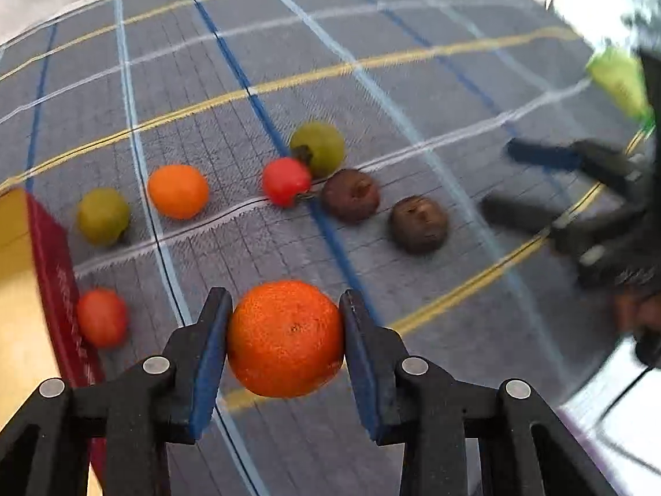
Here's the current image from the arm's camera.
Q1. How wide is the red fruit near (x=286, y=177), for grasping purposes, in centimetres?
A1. My estimate is 3.0 cm.

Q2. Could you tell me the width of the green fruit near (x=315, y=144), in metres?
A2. Just about 0.036 m.

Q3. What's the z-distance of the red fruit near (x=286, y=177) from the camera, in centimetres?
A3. Looks like 21.2 cm.

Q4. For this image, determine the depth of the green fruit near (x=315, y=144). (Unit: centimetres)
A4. I'd estimate 22.0 cm.

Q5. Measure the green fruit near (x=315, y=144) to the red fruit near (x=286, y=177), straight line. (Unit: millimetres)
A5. I'd say 29 mm.

